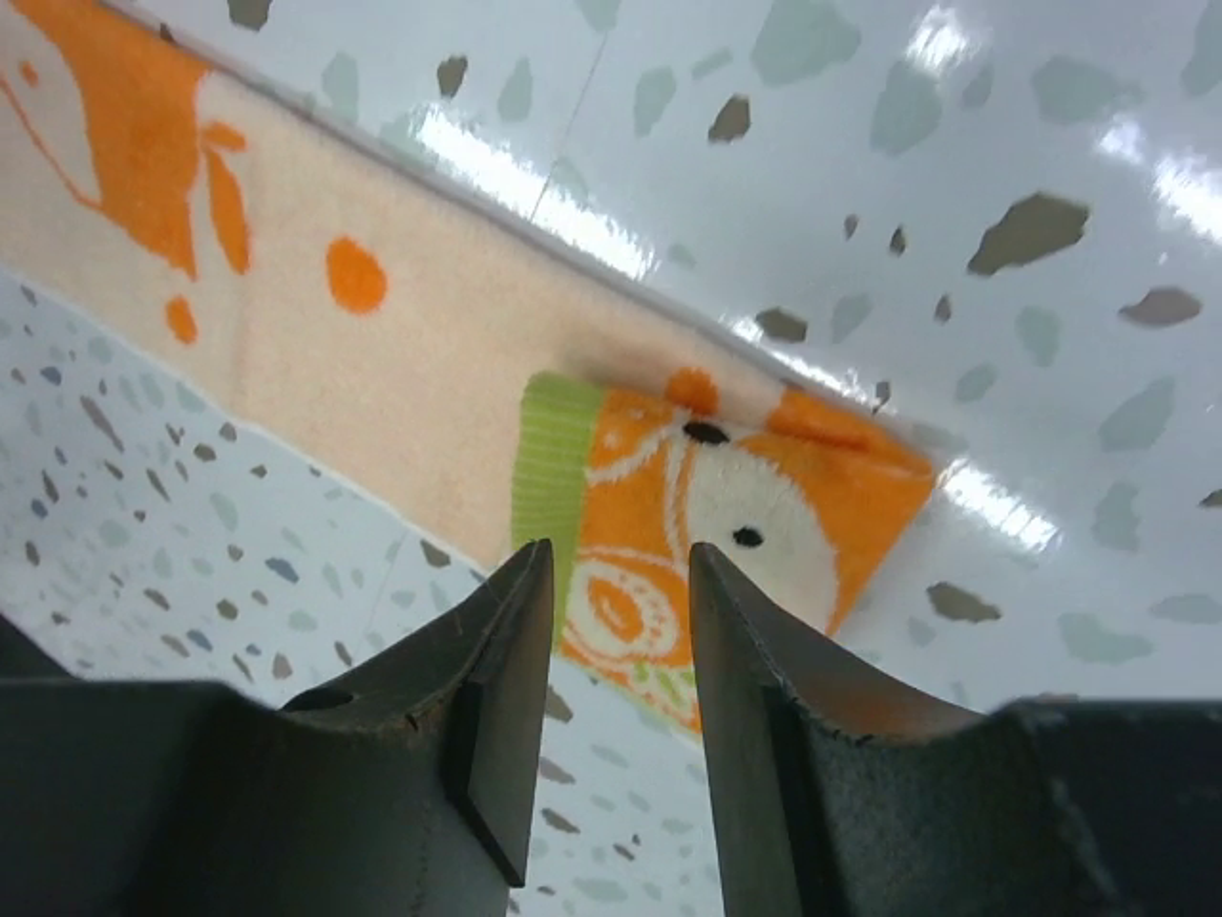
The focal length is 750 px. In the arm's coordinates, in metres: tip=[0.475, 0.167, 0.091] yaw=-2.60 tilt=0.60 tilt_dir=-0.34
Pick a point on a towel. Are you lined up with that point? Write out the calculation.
Towel: pixel (625, 476)
Spot straight below the gripper: (699, 466)
Gap right in the image ~ -0.020 m
Gap up in the image ~ -0.006 m
Image right, in the arm's axes = (cos(yaw), sin(yaw)) = (cos(-2.60), sin(-2.60)) = (-0.857, -0.516)
Image up, in the arm's axes = (-sin(yaw), cos(yaw)) = (0.516, -0.857)
Move = gap right * image right + gap up * image up = -0.020 * (-0.857, -0.516) + (-0.006) * (0.516, -0.857) = (0.014, 0.015) m
Goal = tip + move = (0.475, 0.167) + (0.014, 0.015) = (0.489, 0.182) m
Distance to move = sqrt(0.014**2 + 0.015**2) = 0.021 m
Lined up (within 0.02 m)? 0.021 >= 0.02, so no
